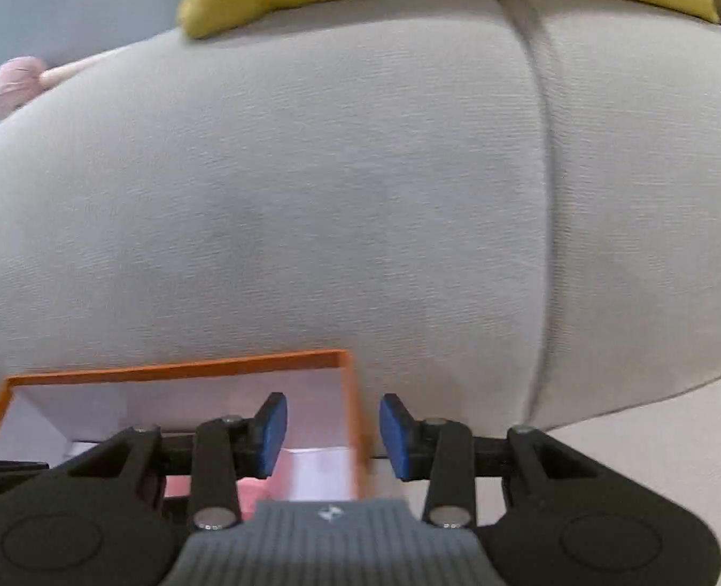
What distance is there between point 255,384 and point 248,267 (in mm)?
83

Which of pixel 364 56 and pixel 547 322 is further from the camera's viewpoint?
pixel 547 322

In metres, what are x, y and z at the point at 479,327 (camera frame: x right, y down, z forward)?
(0.078, 0.022, 0.254)

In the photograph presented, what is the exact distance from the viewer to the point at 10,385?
0.24 meters

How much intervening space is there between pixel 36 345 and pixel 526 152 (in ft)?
1.21

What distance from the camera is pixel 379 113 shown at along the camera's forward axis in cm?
19.4

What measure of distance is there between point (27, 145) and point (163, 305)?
15.1 cm

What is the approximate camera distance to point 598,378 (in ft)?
0.91

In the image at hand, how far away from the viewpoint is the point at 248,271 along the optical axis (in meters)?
0.23

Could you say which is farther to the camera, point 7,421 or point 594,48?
point 7,421

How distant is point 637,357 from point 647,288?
6.4cm

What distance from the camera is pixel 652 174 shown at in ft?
0.67

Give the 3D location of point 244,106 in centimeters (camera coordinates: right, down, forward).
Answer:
(-6.0, -9.9, 18.8)

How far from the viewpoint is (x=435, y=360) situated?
26.1 cm

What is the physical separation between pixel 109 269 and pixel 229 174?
0.335ft

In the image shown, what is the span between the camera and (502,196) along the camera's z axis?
0.22m

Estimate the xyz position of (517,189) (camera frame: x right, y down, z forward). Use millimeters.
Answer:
(91, -60, 214)

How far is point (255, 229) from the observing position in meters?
0.21

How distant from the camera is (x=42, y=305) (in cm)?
22.3

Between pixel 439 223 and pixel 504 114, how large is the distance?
7.4cm

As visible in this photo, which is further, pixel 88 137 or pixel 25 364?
pixel 25 364
